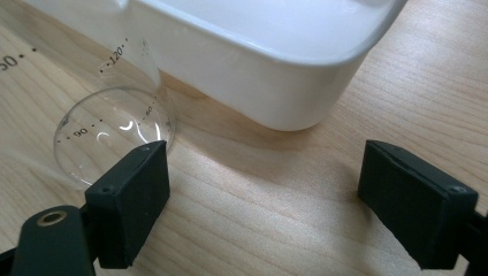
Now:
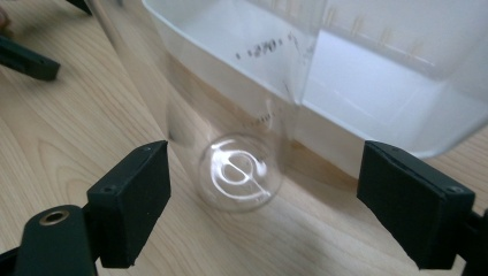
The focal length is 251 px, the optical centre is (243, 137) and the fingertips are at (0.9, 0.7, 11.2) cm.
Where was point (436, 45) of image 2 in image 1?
out of view
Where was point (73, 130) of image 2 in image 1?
out of view
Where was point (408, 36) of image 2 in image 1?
out of view
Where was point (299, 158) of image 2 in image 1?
[200, 111]
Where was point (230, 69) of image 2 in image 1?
out of view
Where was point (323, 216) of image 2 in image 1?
[229, 185]
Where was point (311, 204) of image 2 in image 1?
[212, 170]
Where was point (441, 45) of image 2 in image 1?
out of view
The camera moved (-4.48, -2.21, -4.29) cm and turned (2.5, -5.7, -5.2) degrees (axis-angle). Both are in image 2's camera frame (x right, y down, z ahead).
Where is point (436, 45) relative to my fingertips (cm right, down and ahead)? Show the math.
Match in image 1: out of view, so can't triangulate
Estimated depth: about 18.4 cm
Right of the camera: about 14.3 cm
Down from the camera: about -6.9 cm
Offset = (right, down, depth) - fingertips = (14.3, -6.9, 18.4) - (0.9, 0.7, 11.2) = (13.4, -7.6, 7.2) cm
If I closed now, would that point be between the fingertips? no
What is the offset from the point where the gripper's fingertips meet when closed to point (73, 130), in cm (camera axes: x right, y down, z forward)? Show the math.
Match in image 1: out of view, so can't triangulate
Estimated depth: about 19.0 cm
Right of the camera = (x - centre x) * depth / focal length = (73 - 243) * 19.0 / 251 = -12.9 cm
Down from the camera = (y - centre y) * depth / focal length = (130 - 137) * 19.0 / 251 = -0.5 cm
Offset = (right, down, depth) - fingertips = (-12.9, -0.5, 19.0) - (0.9, 0.7, 11.2) = (-13.8, -1.2, 7.8) cm
If I closed now, would that point be between the fingertips? no
